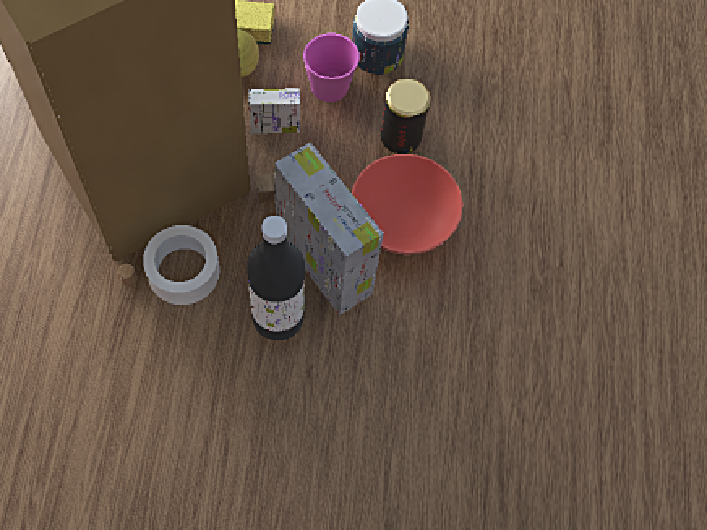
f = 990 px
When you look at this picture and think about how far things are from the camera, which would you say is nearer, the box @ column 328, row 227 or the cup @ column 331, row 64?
the box

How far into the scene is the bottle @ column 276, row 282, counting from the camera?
1.26 metres

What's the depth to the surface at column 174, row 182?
1.38 metres

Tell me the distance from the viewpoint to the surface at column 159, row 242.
1.44 metres

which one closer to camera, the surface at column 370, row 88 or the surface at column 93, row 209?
the surface at column 93, row 209

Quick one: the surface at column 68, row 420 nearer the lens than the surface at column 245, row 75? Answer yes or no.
yes

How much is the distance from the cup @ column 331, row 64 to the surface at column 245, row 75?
0.14 metres

